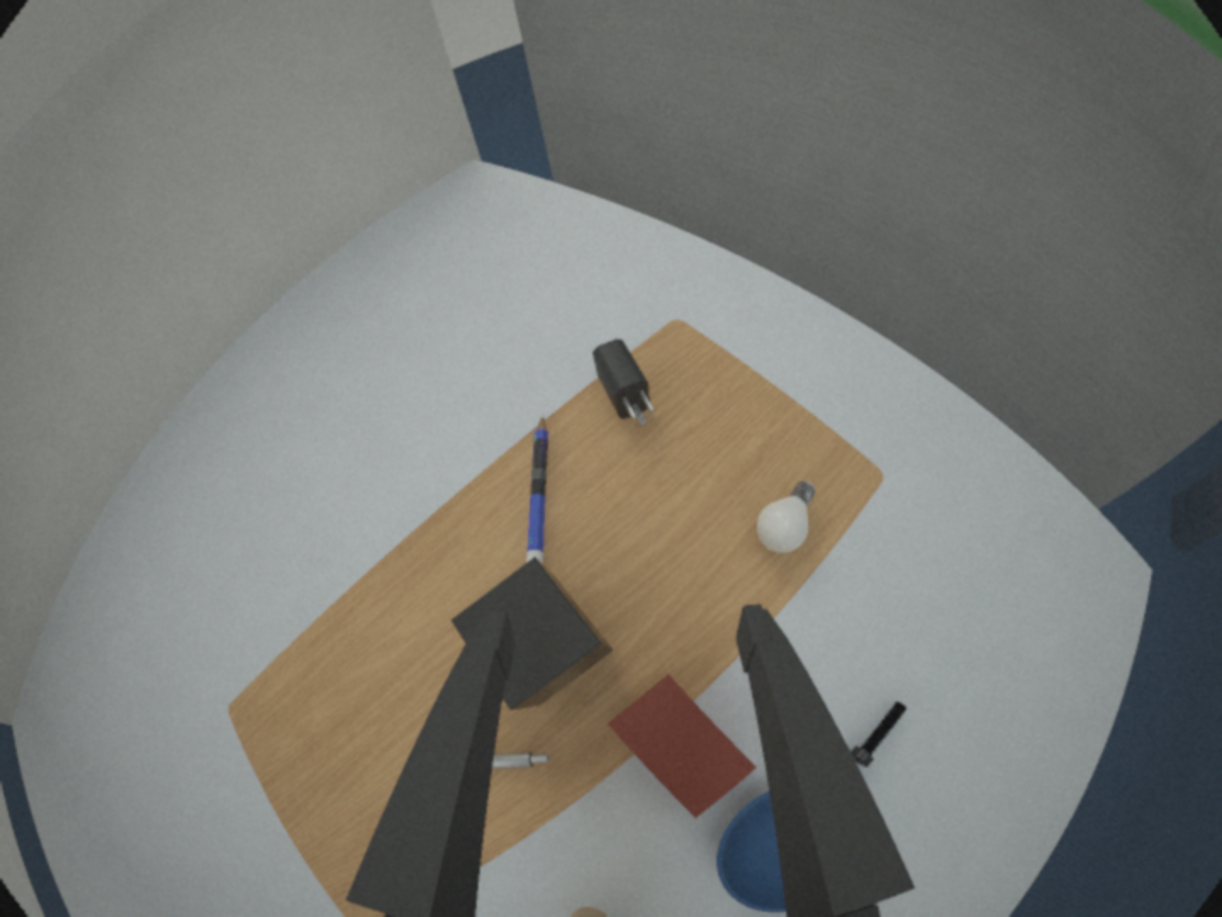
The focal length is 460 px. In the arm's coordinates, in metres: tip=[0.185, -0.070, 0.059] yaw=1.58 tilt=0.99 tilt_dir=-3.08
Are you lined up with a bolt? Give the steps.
Bolt: at (878, 736)
Spot straight below the gripper: (644, 653)
Offset right in the picture ≈ 0.136 m
Offset up in the picture ≈ -0.068 m
Picture right, in the arm's axes = (cos(yaw), sin(yaw)) = (cos(1.58), sin(1.58)) = (-0.009, 1.000)
Picture up, in the arm's axes = (-sin(yaw), cos(yaw)) = (-1.000, -0.009)
Move = offset right · picture right + offset up · picture up = 0.136 · (-0.009, 1.000) + (-0.068) · (-1.000, -0.009) = (0.067, 0.137) m
Target = tip + move = (0.185, -0.070) + (0.067, 0.137) = (0.252, 0.067) m
Distance to move = √(0.067² + 0.137²) = 0.153 m
Lined up (within 0.02 m)? 0.153 ≥ 0.02, so no
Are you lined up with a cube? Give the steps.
Cube: at (538, 634)
Spot straight below the gripper: (644, 653)
Offset right in the picture ≈ -0.049 m
Offset up in the picture ≈ 0.006 m
Picture right, in the arm's axes = (cos(yaw), sin(yaw)) = (cos(1.58), sin(1.58)) = (-0.009, 1.000)
Picture up, in the arm's axes = (-sin(yaw), cos(yaw)) = (-1.000, -0.009)
Move = offset right · picture right + offset up · picture up = -0.049 · (-0.009, 1.000) + 0.006 · (-1.000, -0.009) = (-0.006, -0.049) m
Target = tip + move = (0.185, -0.070) + (-0.006, -0.049) = (0.179, -0.119) m
Distance to move = √((-0.006)² + (-0.049)²) = 0.049 m
Lined up (within 0.02 m)? 0.049 ≥ 0.02, so no
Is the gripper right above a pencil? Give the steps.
Pencil: at (538, 493)
Spot straight below the gripper: (644, 653)
Offset right in the picture ≈ -0.064 m
Offset up in the picture ≈ 0.103 m
Picture right, in the arm's axes = (cos(yaw), sin(yaw)) = (cos(1.58), sin(1.58)) = (-0.009, 1.000)
Picture up, in the arm's axes = (-sin(yaw), cos(yaw)) = (-1.000, -0.009)
Move = offset right · picture right + offset up · picture up = -0.064 · (-0.009, 1.000) + 0.103 · (-1.000, -0.009) = (-0.102, -0.065) m
Target = tip + move = (0.185, -0.070) + (-0.102, -0.065) = (0.083, -0.135) m
Distance to move = √((-0.102)² + (-0.065)²) = 0.121 m
Lined up (within 0.02 m)? 0.121 ≥ 0.02, so no
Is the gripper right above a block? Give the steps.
Block: at (681, 746)
Spot straight below the gripper: (644, 653)
Offset right in the picture ≈ 0.019 m
Offset up in the picture ≈ -0.053 m
Picture right, in the arm's axes = (cos(yaw), sin(yaw)) = (cos(1.58), sin(1.58)) = (-0.009, 1.000)
Picture up, in the arm's axes = (-sin(yaw), cos(yaw)) = (-1.000, -0.009)
Move = offset right · picture right + offset up · picture up = 0.019 · (-0.009, 1.000) + (-0.053) · (-1.000, -0.009) = (0.053, 0.019) m
Target = tip + move = (0.185, -0.070) + (0.053, 0.019) = (0.238, -0.051) m
Distance to move = √(0.053² + 0.019²) = 0.056 m
Lined up (within 0.02 m)? 0.056 ≥ 0.02, so no
